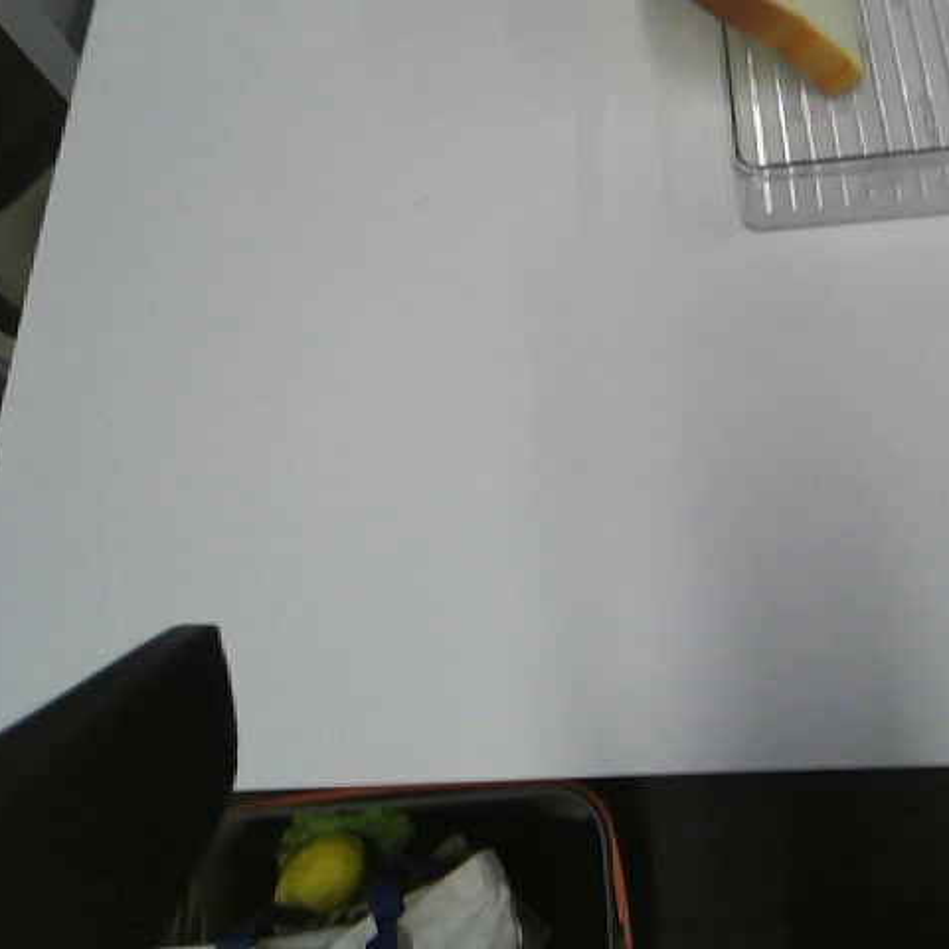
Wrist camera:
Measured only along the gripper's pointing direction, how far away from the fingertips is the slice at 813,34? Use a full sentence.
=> Counting only the direction the gripper points, the slice at 813,34 is ahead of the jaw tips by 0.333 m.
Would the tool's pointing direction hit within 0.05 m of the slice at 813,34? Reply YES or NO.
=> NO
